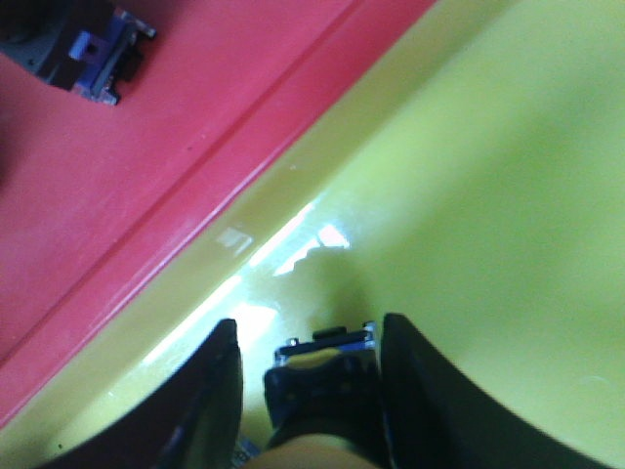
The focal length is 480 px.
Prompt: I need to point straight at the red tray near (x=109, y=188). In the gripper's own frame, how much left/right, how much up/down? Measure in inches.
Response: left 3.0 inches, then up 0.8 inches

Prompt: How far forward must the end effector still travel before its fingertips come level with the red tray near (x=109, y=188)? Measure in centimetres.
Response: ~6.9 centimetres

